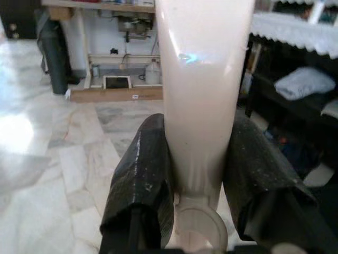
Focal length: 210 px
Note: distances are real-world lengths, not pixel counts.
distance from the point at (181, 119) to the point at (38, 188) is roughly 46.7 inches
distance from the point at (184, 185) to the point at (207, 162) is roughly 0.4 inches
distance from the point at (98, 149) to the point at (209, 224) is roughly 51.1 inches
From the look of it, the point at (98, 149) is 50.5 inches from the camera.
